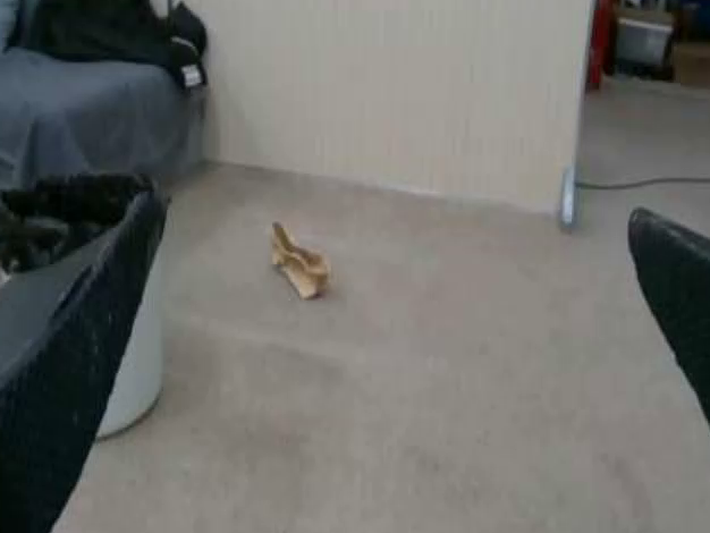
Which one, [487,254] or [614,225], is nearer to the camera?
[487,254]

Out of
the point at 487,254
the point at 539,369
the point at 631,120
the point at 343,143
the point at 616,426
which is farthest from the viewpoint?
the point at 631,120

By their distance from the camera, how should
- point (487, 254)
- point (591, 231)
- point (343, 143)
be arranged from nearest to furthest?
point (487, 254), point (591, 231), point (343, 143)

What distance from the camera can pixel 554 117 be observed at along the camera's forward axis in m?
1.650

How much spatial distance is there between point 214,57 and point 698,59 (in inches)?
202.92

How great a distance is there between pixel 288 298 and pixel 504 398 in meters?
0.486

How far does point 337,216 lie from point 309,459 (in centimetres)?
84.5

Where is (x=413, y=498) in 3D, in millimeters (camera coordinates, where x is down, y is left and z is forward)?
(239, -82, 775)

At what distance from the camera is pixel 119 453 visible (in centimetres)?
82.0

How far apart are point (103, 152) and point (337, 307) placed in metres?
0.639

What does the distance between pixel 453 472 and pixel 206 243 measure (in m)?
0.828

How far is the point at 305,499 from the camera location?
0.769m

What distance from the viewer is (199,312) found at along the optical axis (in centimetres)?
114.4

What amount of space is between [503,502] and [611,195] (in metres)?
1.365

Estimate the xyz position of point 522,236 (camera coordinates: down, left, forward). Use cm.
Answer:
(-6.2, -46.8, 154.9)

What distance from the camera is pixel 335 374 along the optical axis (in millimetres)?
1000

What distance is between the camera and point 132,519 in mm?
728

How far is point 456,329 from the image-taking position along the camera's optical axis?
44.90 inches

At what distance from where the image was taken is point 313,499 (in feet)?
2.523

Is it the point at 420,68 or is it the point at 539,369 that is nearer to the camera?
the point at 539,369

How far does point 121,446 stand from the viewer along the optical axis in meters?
0.833

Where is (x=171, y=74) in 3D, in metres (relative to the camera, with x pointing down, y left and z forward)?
(-0.422, 0.534, 1.619)

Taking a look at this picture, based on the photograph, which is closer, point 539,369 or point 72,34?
point 539,369
